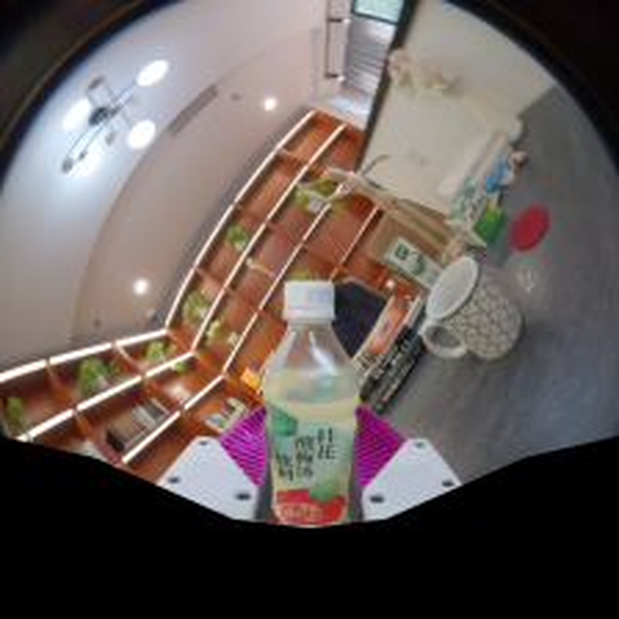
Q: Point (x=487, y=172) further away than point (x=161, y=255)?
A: No
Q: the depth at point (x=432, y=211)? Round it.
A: 101 cm
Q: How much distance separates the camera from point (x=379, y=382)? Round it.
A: 40 cm
